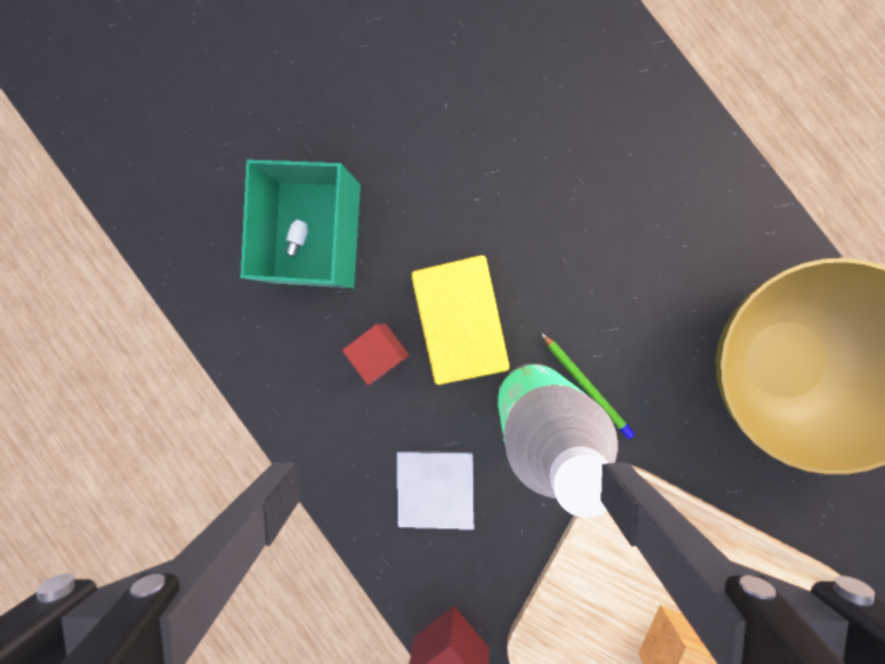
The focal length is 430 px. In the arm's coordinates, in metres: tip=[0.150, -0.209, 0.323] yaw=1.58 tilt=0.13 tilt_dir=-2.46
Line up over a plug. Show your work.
Plug: pixel (296, 238)
Spot straight below the gripper: (473, 366)
Error right in the picture ~ -0.173 m
Error up in the picture ~ 0.125 m
Picture right, in the arm's axes = (cos(yaw), sin(yaw)) = (cos(1.58), sin(1.58)) = (-0.009, 1.000)
Picture up, in the arm's axes = (-sin(yaw), cos(yaw)) = (-1.000, -0.009)
Move = error right * picture right + error up * picture up = -0.173 * (-0.009, 1.000) + 0.125 * (-1.000, -0.009) = (-0.123, -0.174) m
New position = tip + move = (0.150, -0.209) + (-0.123, -0.174) = (0.027, -0.383) m
Distance to move = sqrt((-0.123)**2 + (-0.174)**2) = 0.213 m
Lined up before moving (within 0.02 m)? 0.213 >= 0.02, so no
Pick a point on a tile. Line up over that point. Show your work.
Tile: pixel (434, 490)
Spot straight below the gripper: (473, 366)
Error right in the picture ~ -0.039 m
Error up in the picture ~ -0.128 m
Picture right, in the arm's axes = (cos(yaw), sin(yaw)) = (cos(1.58), sin(1.58)) = (-0.009, 1.000)
Picture up, in the arm's axes = (-sin(yaw), cos(yaw)) = (-1.000, -0.009)
Move = error right * picture right + error up * picture up = -0.039 * (-0.009, 1.000) + (-0.128) * (-1.000, -0.009) = (0.128, -0.038) m
New position = tip + move = (0.150, -0.209) + (0.128, -0.038) = (0.278, -0.247) m
Distance to move = sqrt(0.128**2 + (-0.038)**2) = 0.134 m
Lined up before moving (within 0.02 m)? 0.134 >= 0.02, so no
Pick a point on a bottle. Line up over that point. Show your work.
Bottle: pixel (555, 433)
Spot straight below the gripper: (473, 366)
Error right in the picture ~ 0.050 m
Error up in the picture ~ -0.018 m
Picture right, in the arm's axes = (cos(yaw), sin(yaw)) = (cos(1.58), sin(1.58)) = (-0.009, 1.000)
Picture up, in the arm's axes = (-sin(yaw), cos(yaw)) = (-1.000, -0.009)
Move = error right * picture right + error up * picture up = 0.050 * (-0.009, 1.000) + (-0.018) * (-1.000, -0.009) = (0.018, 0.050) m
New position = tip + move = (0.150, -0.209) + (0.018, 0.050) = (0.168, -0.159) m
Distance to move = sqrt(0.018**2 + 0.050**2) = 0.053 m
Lined up before moving (within 0.02 m)? 0.053 >= 0.02, so no
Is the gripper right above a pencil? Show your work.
Pencil: pixel (589, 388)
Spot straight below the gripper: (473, 366)
Error right in the picture ~ 0.112 m
Error up in the picture ~ -0.022 m
Picture right, in the arm's axes = (cos(yaw), sin(yaw)) = (cos(1.58), sin(1.58)) = (-0.009, 1.000)
Picture up, in the arm's axes = (-sin(yaw), cos(yaw)) = (-1.000, -0.009)
Move = error right * picture right + error up * picture up = 0.112 * (-0.009, 1.000) + (-0.022) * (-1.000, -0.009) = (0.021, 0.112) m
New position = tip + move = (0.150, -0.209) + (0.021, 0.112) = (0.171, -0.097) m
Distance to move = sqrt(0.021**2 + 0.112**2) = 0.114 m
Lined up (within 0.02 m)? 0.114 >= 0.02, so no
